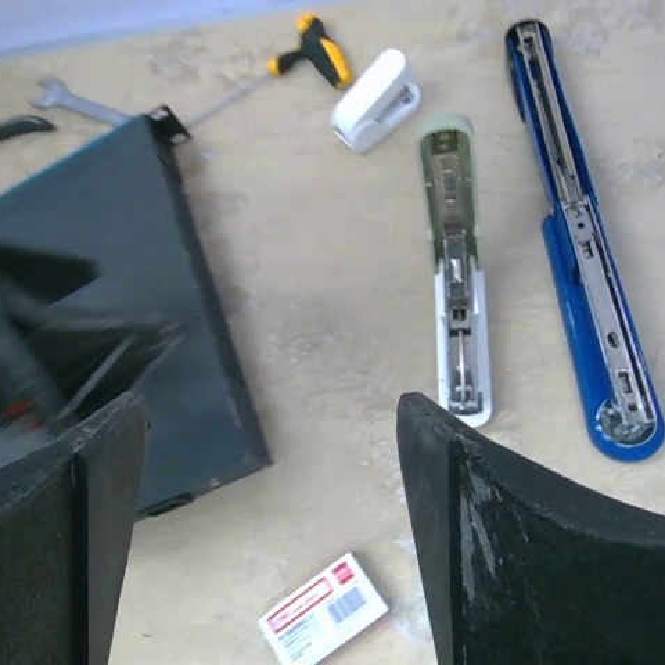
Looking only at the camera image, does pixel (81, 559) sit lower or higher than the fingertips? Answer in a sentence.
In the camera image, pixel (81, 559) appears lower than the fingertips.
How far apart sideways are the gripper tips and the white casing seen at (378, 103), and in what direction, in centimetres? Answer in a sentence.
Centering the tool tip on the white casing seen at (378, 103) calls for a sideways translation of 7.0 centimetres to the right.
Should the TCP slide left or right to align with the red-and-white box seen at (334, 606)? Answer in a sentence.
The lateral correction needed for the red-and-white box seen at (334, 606) is to the right.
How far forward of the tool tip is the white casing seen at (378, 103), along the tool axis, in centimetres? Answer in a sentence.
The gripper's remaining advance to be level with the white casing seen at (378, 103) is 30.3 centimetres.
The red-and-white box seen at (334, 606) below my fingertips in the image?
Yes.
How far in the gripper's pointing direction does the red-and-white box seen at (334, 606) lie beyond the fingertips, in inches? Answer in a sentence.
The forward offset of the red-and-white box seen at (334, 606) from the gripper's fingertips along the gripper's pointing direction is 0.5 inches.
